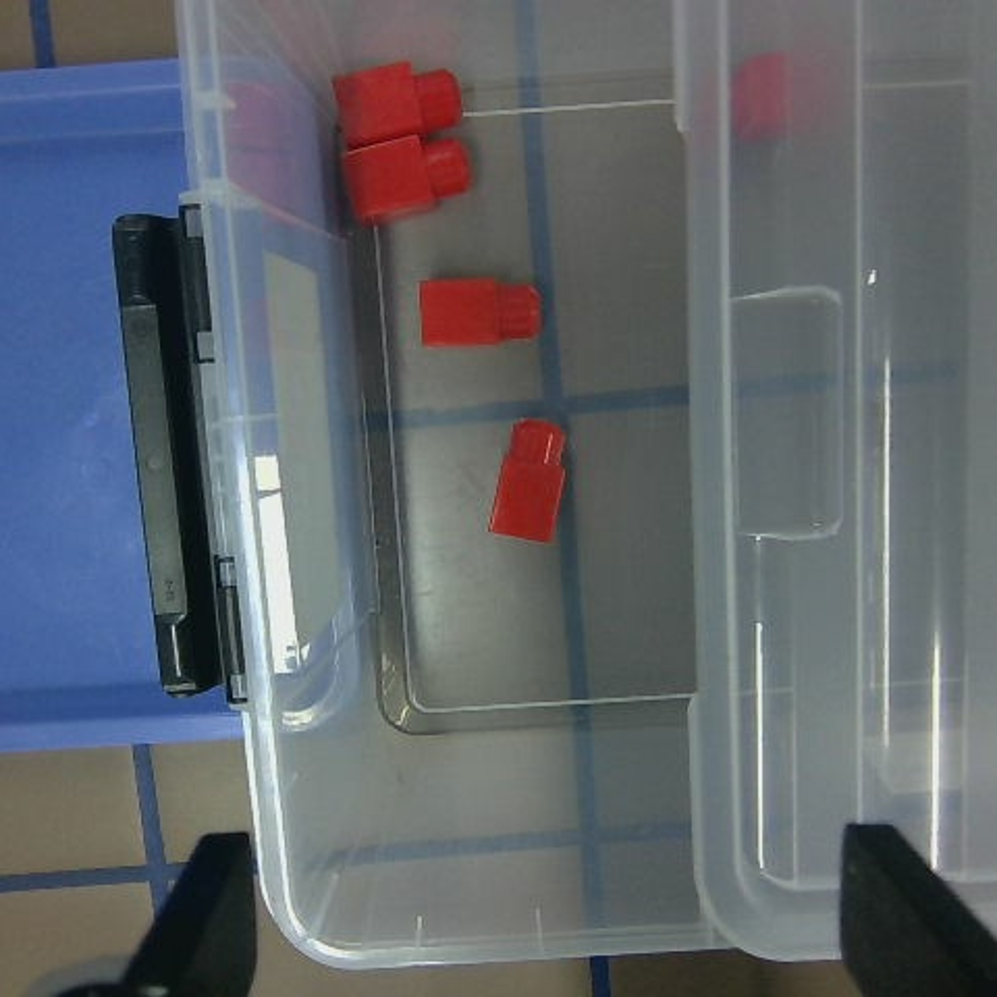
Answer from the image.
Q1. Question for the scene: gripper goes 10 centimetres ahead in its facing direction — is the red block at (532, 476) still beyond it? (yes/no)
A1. Yes.

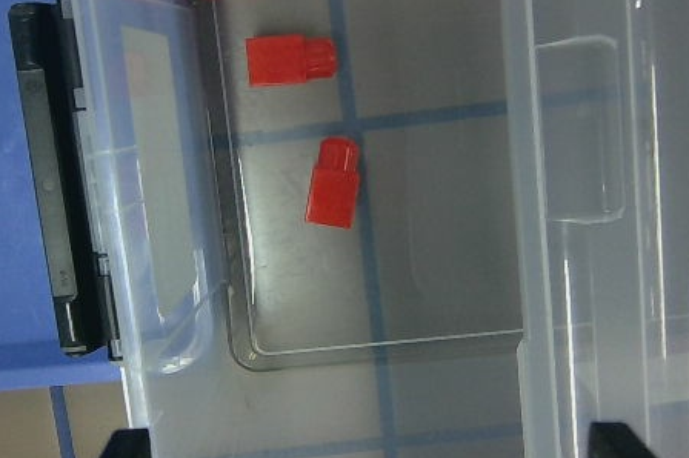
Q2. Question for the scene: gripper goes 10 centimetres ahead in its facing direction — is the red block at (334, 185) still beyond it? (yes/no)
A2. Yes.

